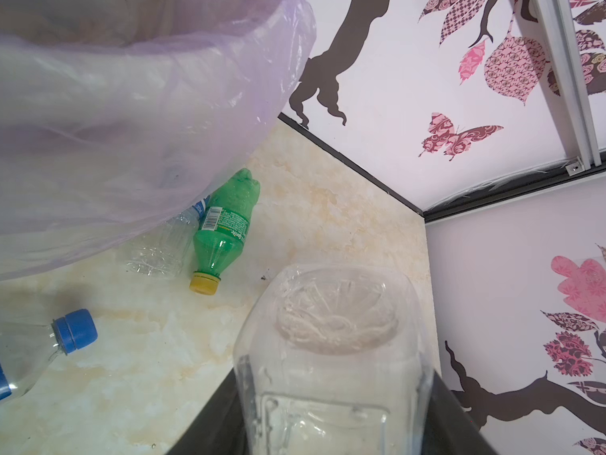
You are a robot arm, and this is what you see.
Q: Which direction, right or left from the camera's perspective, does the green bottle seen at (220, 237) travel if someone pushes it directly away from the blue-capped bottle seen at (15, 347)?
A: Right.
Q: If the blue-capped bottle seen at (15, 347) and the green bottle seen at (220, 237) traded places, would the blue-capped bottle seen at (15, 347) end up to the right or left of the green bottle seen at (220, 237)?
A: Right.
